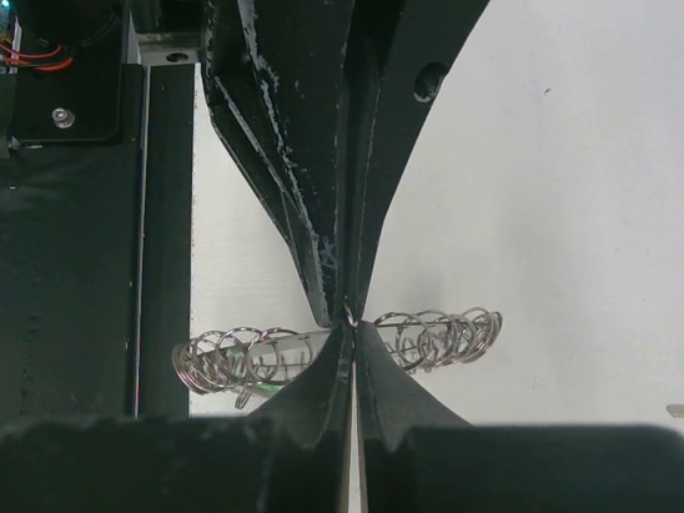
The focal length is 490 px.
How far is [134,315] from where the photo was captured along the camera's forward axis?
31.9cm

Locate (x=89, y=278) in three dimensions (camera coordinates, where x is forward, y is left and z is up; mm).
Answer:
(322, 165, -15)

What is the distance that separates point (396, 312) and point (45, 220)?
0.796ft

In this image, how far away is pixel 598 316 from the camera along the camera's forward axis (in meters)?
0.332

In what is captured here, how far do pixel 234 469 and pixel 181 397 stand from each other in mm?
300

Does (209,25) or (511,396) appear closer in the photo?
(209,25)

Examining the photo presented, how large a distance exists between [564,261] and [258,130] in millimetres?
280

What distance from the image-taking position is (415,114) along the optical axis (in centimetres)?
11.4

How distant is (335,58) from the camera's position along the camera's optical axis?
98 millimetres

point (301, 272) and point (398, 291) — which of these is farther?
point (398, 291)

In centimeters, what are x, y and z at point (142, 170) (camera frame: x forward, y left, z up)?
(34.9, 14.0, 6.0)

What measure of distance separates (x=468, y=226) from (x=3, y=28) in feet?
1.212

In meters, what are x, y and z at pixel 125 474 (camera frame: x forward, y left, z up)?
(0.031, 0.014, -0.014)

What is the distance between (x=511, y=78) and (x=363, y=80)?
31.7 centimetres

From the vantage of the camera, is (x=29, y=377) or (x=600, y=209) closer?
(x=29, y=377)

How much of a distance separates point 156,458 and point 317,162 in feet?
0.295

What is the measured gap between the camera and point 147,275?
32.7cm

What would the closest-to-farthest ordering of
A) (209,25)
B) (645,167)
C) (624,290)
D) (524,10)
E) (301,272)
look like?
(209,25)
(301,272)
(624,290)
(645,167)
(524,10)

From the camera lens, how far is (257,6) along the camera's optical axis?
85 millimetres

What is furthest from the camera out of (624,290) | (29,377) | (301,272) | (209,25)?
(624,290)

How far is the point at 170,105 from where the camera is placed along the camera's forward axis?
36.5 cm

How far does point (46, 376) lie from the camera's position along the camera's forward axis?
303 millimetres

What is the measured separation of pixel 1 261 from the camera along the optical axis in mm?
322
